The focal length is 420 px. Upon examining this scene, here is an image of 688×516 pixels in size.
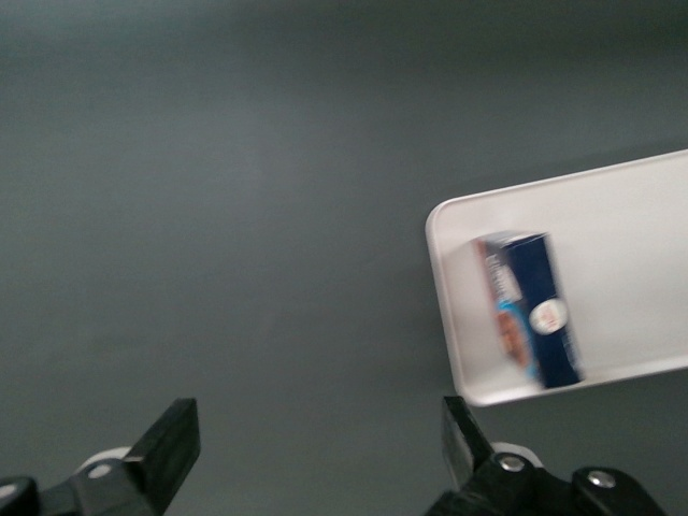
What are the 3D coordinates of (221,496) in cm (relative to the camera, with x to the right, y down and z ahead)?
(-15.3, 28.5, 50.8)

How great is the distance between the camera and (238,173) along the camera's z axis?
1.586ft

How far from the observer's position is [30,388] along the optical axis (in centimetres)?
50.2

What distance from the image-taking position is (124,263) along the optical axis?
1.605 feet

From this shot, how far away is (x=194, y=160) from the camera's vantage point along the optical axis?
483 mm

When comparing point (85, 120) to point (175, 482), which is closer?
point (175, 482)

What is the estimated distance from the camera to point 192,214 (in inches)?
19.12

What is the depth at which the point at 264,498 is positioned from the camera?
50.8 cm

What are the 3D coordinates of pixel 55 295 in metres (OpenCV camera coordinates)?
(-0.348, 0.037, 0.494)

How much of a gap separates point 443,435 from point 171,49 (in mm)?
511

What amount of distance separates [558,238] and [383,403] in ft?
0.914

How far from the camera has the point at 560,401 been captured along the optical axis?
1.600 feet

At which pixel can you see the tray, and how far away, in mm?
[634, 226], 467 mm

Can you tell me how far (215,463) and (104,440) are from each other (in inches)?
5.37

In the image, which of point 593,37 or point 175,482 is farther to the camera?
point 593,37

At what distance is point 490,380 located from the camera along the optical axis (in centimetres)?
49.0

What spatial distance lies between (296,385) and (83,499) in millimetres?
415
